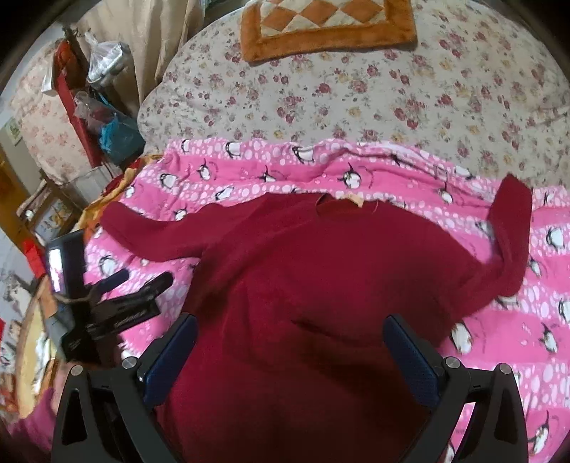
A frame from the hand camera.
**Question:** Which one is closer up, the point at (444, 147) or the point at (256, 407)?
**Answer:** point at (256, 407)

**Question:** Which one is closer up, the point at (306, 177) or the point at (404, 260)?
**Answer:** point at (404, 260)

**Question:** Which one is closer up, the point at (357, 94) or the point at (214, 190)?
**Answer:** point at (357, 94)

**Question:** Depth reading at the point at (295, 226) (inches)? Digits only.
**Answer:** 13.6

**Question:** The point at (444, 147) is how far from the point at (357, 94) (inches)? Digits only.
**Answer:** 8.0

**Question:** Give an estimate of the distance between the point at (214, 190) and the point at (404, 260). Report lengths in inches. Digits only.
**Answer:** 18.3

